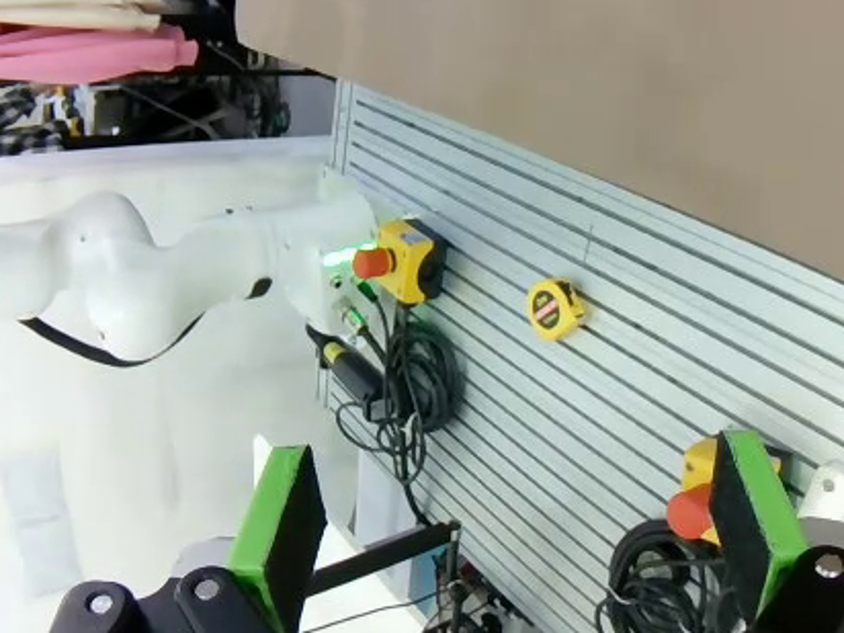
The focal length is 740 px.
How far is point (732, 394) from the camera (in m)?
0.61
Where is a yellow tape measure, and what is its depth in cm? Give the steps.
Position in the image: (556, 310)
Edge pixels: (541, 281), (567, 333)
Size in the image = √((567 - 541)² + (333 - 281)²) = 58 px
Real size ≈ 5.8 cm
Distance = focal length × real size / size in the image = 740 × 5.8 / 58 = 74.0 cm
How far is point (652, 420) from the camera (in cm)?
68.1
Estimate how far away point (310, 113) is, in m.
2.84
